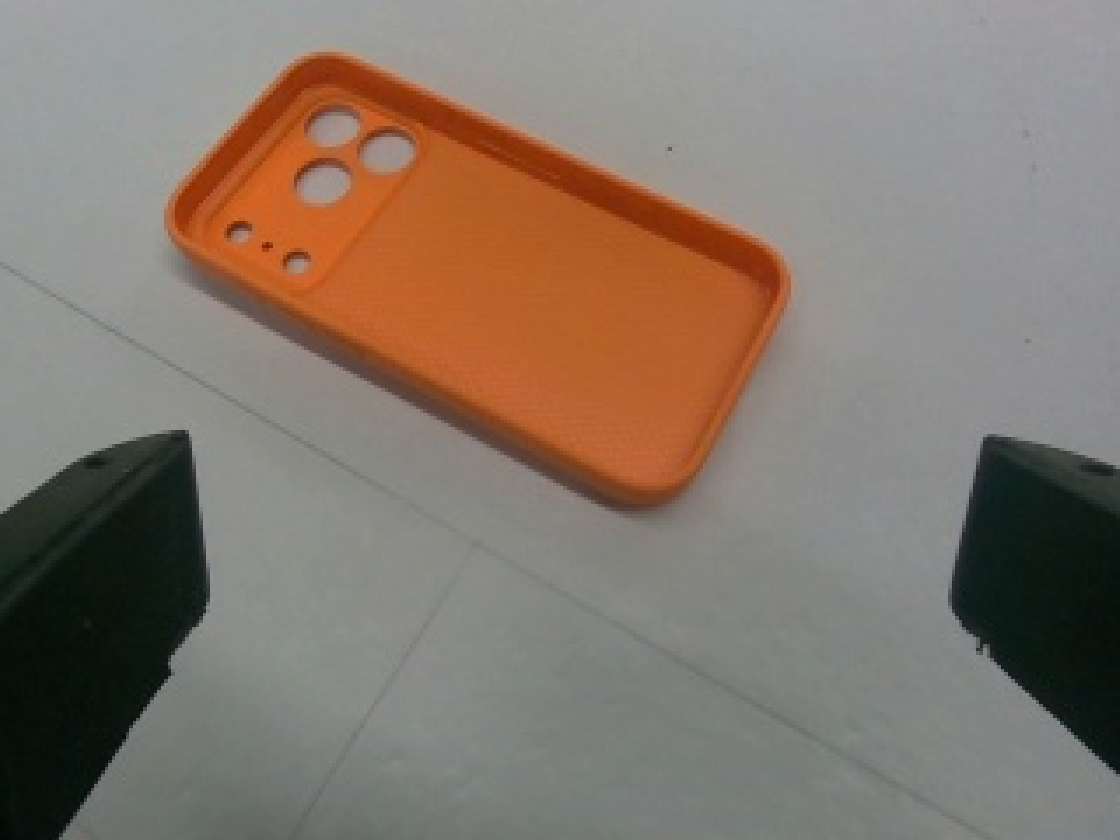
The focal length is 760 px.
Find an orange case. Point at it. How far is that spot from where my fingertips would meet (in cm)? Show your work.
Where the fingertips would meet: pixel (565, 477), depth ≈ 11.2 cm
Orange case: pixel (561, 306), depth ≈ 19.6 cm
Ahead = object depth − fingertip depth = 19.6 − 11.2 = 8.4 cm
Right of the fingertips ≈ 0.6 cm
Down from the fingertips ≈ -3.8 cm
Straight-line distance = √(ahead² + right² + down²) = √(8.4² + 0.6² + (-3.8)²) = 9.2 cm
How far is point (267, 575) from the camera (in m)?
0.174
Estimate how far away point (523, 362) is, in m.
0.190
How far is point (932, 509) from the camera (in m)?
0.170
